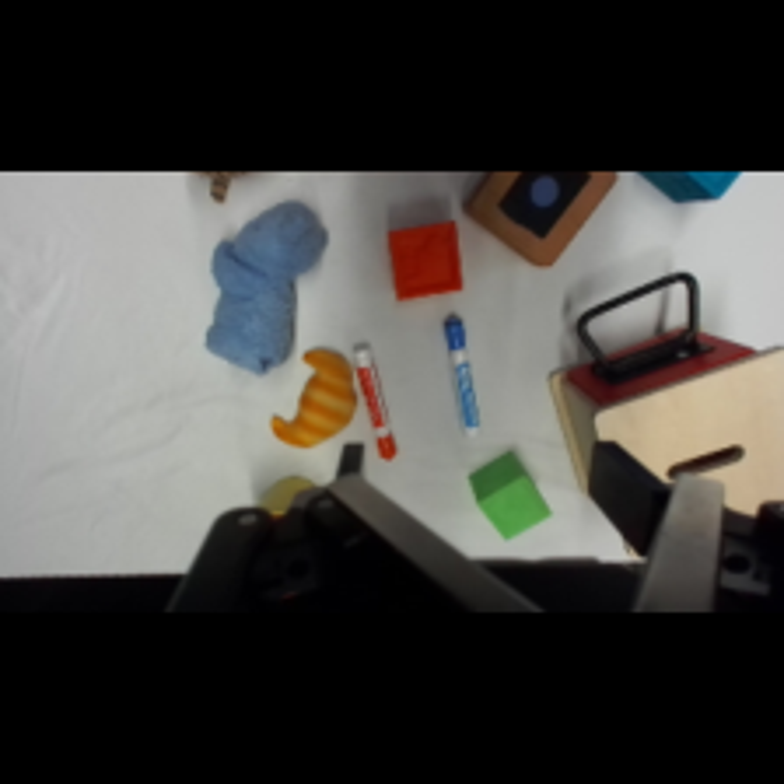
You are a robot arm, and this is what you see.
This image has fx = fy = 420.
Input: Should the camera pan right to bring the pale board seen at (691, 411) to the centre of the shot?
Output: Yes
Input: Does a band rising from the image's bottom edge touch the orange croissant toy before it touches the wooden block seen at (537, 208)?
Output: Yes
Input: Sweeping your eyes across this photo in one direction, from which side, right or left, should you start so that the orange croissant toy is seen before the green cube seen at (509, 491)?
Output: Left
Input: Moving your eyes downward from the top of the picture, which do you hit first: the orange croissant toy or the wooden block seen at (537, 208)?
Output: The wooden block
